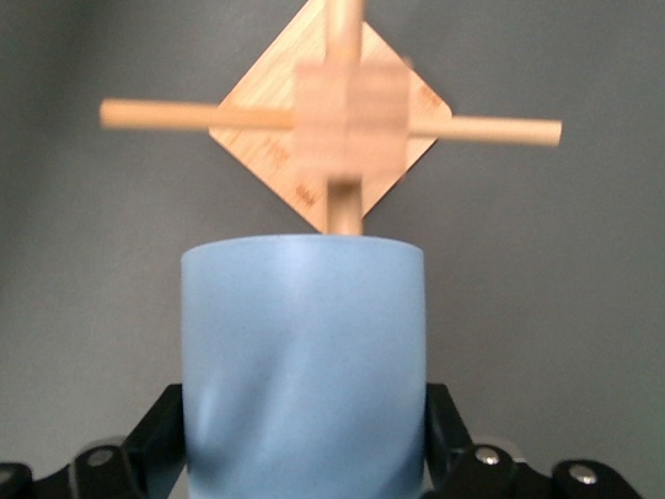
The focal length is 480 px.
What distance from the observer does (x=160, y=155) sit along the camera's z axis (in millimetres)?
433

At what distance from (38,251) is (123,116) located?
0.346 metres

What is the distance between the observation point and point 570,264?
1.540 ft

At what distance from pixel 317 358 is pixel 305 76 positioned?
6.1 centimetres

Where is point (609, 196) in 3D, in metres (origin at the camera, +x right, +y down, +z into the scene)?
(0.265, -0.051, 0.453)

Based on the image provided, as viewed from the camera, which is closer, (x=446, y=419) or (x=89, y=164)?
(x=446, y=419)

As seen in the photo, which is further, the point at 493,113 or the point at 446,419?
the point at 493,113

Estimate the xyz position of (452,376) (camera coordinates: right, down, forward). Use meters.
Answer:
(0.125, 0.132, 0.496)

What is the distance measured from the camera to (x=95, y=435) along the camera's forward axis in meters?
0.506

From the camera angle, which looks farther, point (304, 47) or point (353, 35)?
point (304, 47)

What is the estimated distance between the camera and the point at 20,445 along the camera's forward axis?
0.507m

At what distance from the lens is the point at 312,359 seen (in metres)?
0.109

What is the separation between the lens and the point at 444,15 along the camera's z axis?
0.410 meters

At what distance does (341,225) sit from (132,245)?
1.246 ft

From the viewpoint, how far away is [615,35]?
0.417 m

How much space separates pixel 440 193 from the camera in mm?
449

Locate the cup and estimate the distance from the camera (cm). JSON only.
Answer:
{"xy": [302, 373], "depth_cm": 10.9}

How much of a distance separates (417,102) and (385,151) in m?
0.346
